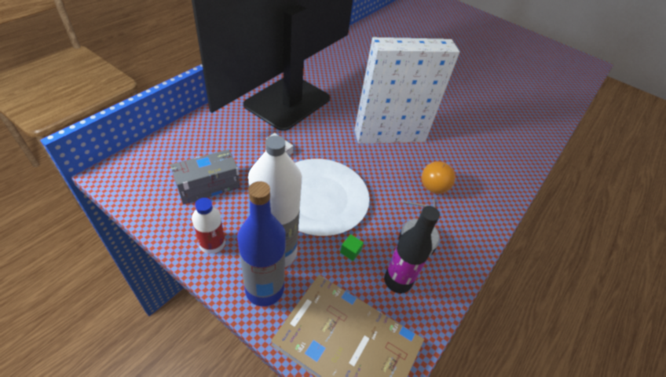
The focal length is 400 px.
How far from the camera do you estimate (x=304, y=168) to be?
0.982 m

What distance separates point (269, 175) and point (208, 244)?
261mm

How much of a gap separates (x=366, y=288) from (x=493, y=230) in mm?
352

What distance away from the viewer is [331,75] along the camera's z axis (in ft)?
4.174

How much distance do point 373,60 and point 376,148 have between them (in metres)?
0.251

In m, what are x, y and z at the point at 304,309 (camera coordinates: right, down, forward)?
(-0.053, 0.223, 0.737)

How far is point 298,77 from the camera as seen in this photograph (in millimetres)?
1083

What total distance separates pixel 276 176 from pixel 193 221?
0.233 metres

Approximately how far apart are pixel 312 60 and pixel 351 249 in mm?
748

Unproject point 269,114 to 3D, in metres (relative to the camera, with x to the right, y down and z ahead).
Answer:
(-0.175, -0.206, 1.103)

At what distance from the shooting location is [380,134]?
1.063 meters

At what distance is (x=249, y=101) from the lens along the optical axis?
44.43 inches

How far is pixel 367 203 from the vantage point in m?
0.927

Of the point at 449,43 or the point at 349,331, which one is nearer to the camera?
the point at 349,331

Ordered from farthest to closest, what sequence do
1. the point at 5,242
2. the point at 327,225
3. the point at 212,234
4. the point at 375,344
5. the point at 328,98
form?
the point at 5,242 → the point at 328,98 → the point at 327,225 → the point at 212,234 → the point at 375,344

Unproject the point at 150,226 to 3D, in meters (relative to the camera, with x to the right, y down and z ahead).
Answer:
(-0.387, 0.081, 0.841)

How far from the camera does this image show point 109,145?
940 millimetres

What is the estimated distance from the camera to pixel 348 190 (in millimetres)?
957

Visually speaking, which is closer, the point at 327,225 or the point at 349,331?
the point at 349,331

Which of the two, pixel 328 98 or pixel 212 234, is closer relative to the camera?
pixel 212 234

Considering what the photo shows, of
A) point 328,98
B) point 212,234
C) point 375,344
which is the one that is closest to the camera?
point 375,344

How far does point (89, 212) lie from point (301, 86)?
0.639 meters

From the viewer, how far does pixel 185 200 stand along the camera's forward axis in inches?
34.63
